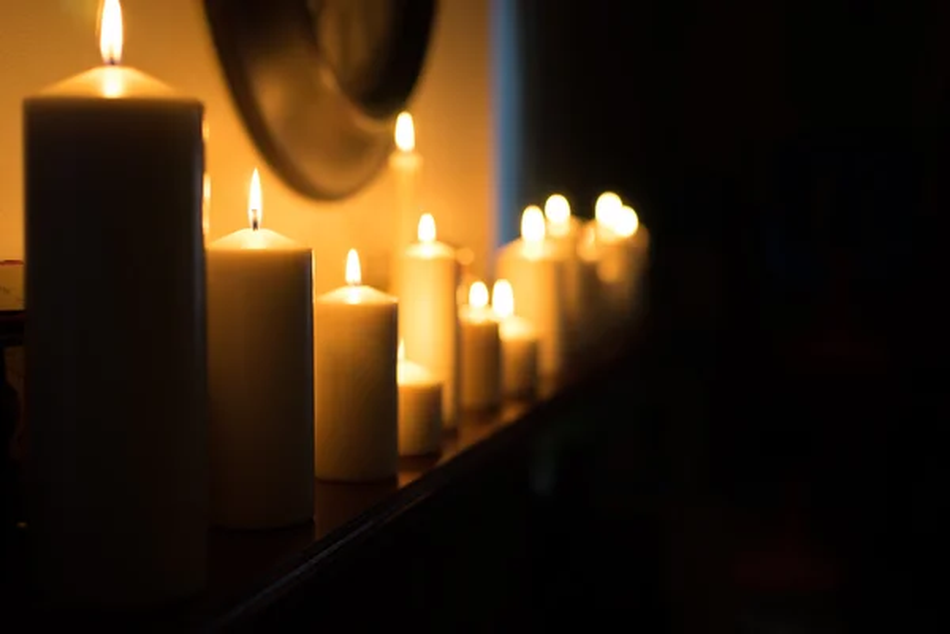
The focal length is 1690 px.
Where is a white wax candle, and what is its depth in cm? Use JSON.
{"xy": [262, 376], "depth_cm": 116.8}
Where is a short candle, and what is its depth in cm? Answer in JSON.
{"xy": [355, 382], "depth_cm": 133.0}
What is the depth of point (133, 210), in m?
0.995
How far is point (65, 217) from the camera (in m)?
0.988
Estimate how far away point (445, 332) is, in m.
1.598
